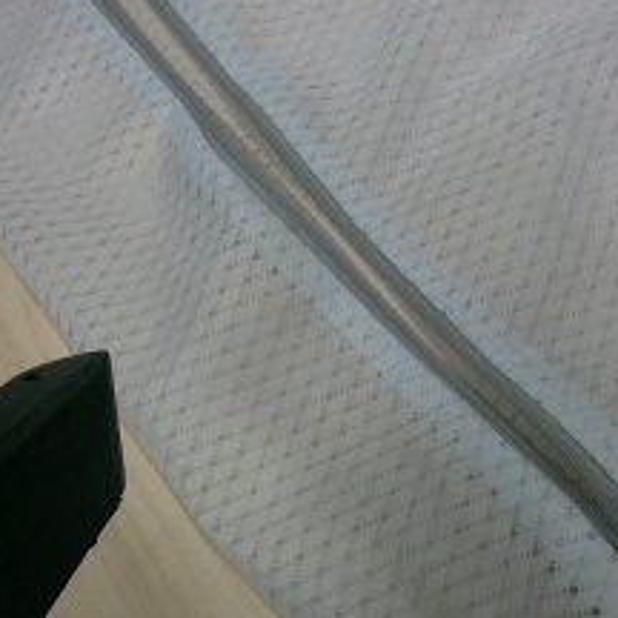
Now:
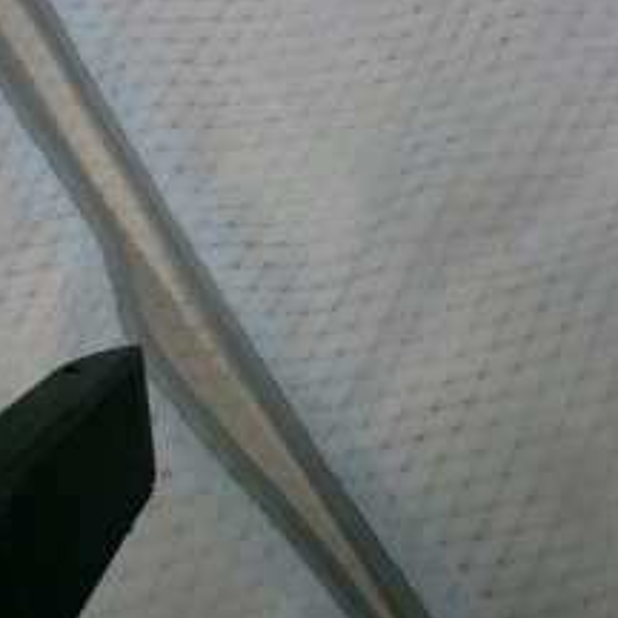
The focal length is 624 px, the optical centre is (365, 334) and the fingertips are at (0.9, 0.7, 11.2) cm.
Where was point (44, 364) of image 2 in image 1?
[149, 191]
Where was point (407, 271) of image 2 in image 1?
[401, 88]
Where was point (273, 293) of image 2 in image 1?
[308, 115]
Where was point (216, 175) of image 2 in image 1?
[261, 52]
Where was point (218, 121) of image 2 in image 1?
[259, 18]
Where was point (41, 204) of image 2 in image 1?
[140, 86]
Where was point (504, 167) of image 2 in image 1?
[463, 10]
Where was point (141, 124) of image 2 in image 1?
[205, 24]
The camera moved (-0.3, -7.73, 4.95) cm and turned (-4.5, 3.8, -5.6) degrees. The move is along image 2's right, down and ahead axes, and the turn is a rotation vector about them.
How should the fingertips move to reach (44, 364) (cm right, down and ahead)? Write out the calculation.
Match in image 1: (149, 191)
Lens distortion: small
Without the rotation = (149, 191) rotated by (4.5, -3.8, 5.6) degrees = (114, 110)
Disparity in y = 110 - 364 = -254 px
Pixels from centre = 110 - 334 = -224 px
Depth = (focal length · move down - pixels from centre · move ahead) / disparity = (624 · (-7.73) - (-224) · 4.95) / (-254) = (-4823.52 - (-1108.8)) / (-254) = -3714.72 / (-254) = 14.6 cm
Right of the camera = (x - centre x) · depth / focal length = (44 - 365) · 14.6 / 624 = -7.5 cm
Down from the camera = (y - centre y) · depth / focal length = (364 - 334) · 14.6 / 624 = 0.7 cm
From the fingertips = (right, down, depth) - fingertips = (-7.5, 0.7, 14.6) - (0.9, 0.7, 11.2) = (-8.4, 0.0, 3.4) cm
Between the fingers? no
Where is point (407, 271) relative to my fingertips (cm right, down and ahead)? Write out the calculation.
Match in image 1: (401, 88)
Lens distortion: small
Without the rotation = (401, 88) rotated by (4.5, -3.8, 5.6) degrees = (387, 33)
Disparity in y = 33 - 271 = -238 px
Pixels from centre = 33 - 334 = -301 px
Depth = (focal length · move down - pixels from centre · move ahead) / disparity = (624 · (-7.73) - (-301) · 4.95) / (-238) = (-4823.52 - (-1489.95)) / (-238) = -3333.57 / (-238) = 14.0 cm
Right of the camera = (x - centre x) · depth / focal length = (407 - 365) · 14.0 / 624 = 0.9 cm
Down from the camera = (y - centre y) · depth / focal length = (271 - 334) · 14.0 / 624 = -1.4 cm
From the fingertips = (right, down, depth) - fingertips = (0.9, -1.4, 14.0) - (0.9, 0.7, 11.2) = (0.0, -2.1, 2.8) cm
Between the fingers? no
